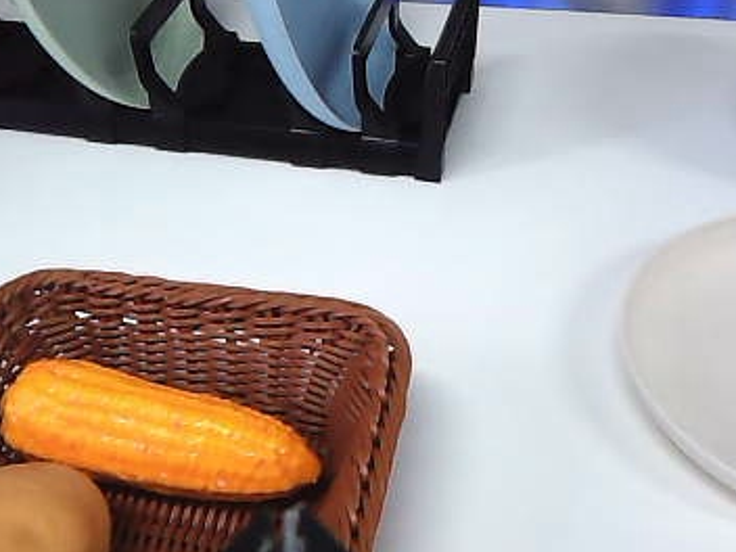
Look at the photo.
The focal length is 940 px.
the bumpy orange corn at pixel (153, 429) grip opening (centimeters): 4.2
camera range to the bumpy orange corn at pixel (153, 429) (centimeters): 37.4
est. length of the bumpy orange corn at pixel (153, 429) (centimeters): 13.3
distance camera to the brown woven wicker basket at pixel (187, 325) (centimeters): 42.2
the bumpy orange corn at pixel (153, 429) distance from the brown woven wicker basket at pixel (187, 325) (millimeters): 65
